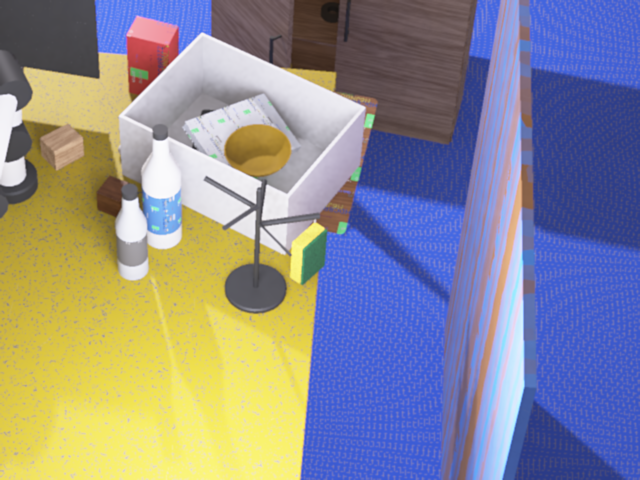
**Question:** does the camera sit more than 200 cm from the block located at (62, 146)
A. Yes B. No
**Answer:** A

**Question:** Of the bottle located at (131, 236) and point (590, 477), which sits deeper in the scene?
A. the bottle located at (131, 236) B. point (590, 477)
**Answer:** B

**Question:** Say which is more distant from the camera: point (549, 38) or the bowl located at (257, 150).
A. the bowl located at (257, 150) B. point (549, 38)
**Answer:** B

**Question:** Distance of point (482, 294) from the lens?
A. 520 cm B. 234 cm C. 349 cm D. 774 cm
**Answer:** C

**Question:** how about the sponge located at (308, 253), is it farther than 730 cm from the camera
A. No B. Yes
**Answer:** A

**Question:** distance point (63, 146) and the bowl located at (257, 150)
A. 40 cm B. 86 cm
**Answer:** A

